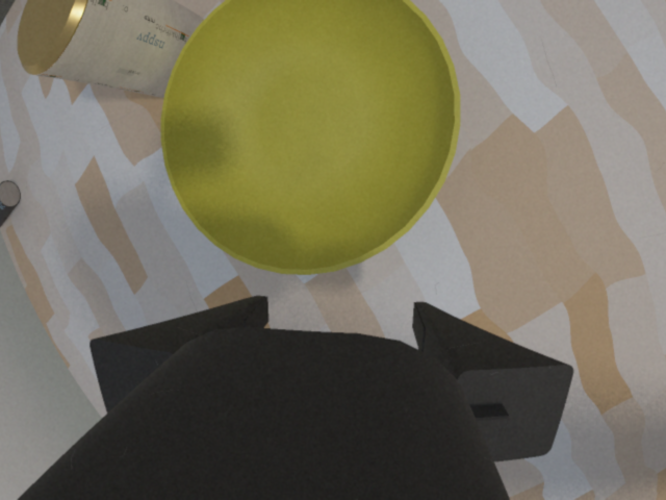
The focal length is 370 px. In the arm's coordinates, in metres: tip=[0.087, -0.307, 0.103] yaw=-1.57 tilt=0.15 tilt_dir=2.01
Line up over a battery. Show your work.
Battery: at (1, 204)
Spot straight below the gripper: (366, 266)
Gap right in the image ≈ -0.384 m
Gap up in the image ≈ 0.041 m
Image right, in the arm's axes = (cos(yaw), sin(yaw)) = (cos(-1.57), sin(-1.57)) = (0.001, -1.000)
Image up, in the arm's axes = (-sin(yaw), cos(yaw)) = (1.000, 0.001)
Move = gap right × image right + gap up × image up = -0.384 × (0.001, -1.000) + 0.041 × (1.000, 0.001) = (0.041, 0.384) m
Goal = tip + move = (0.087, -0.307) + (0.041, 0.384) = (0.128, 0.077) m
Distance to move = √(0.041² + 0.384²) = 0.386 m
Lined up before the move (within 0.02 m)? 0.386 ≥ 0.02, so no
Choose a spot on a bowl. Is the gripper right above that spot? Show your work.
Bowl: at (310, 128)
Spot straight below the gripper: (366, 266)
Gap right in the image ≈ -0.036 m
Gap up in the image ≈ 0.085 m
Image right, in the arm's axes = (cos(yaw), sin(yaw)) = (cos(-1.57), sin(-1.57)) = (0.001, -1.000)
Image up, in the arm's axes = (-sin(yaw), cos(yaw)) = (1.000, 0.001)
Move = gap right × image right + gap up × image up = -0.036 × (0.001, -1.000) + 0.085 × (1.000, 0.001) = (0.085, 0.036) m
Goal = tip + move = (0.087, -0.307) + (0.085, 0.036) = (0.172, -0.271) m
Distance to move = √(0.085² + 0.036²) = 0.092 m
Lined up (within 0.02 m)? 0.092 ≥ 0.02, so no
